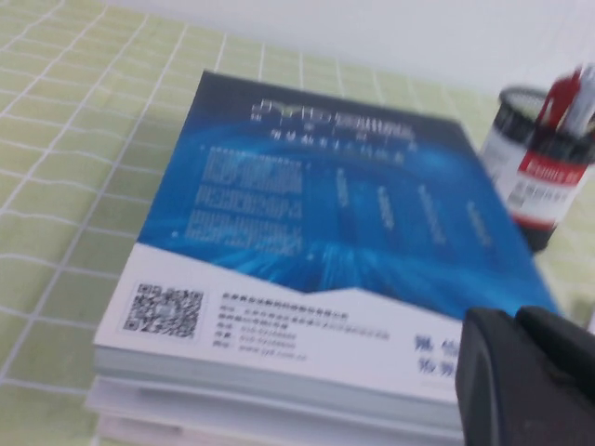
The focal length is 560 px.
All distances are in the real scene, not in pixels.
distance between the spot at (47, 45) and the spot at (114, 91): 11 centimeters
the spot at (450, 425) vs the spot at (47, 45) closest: the spot at (450, 425)
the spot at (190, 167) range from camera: 32 centimeters
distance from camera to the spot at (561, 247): 47 centimeters
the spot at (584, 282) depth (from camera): 43 centimeters
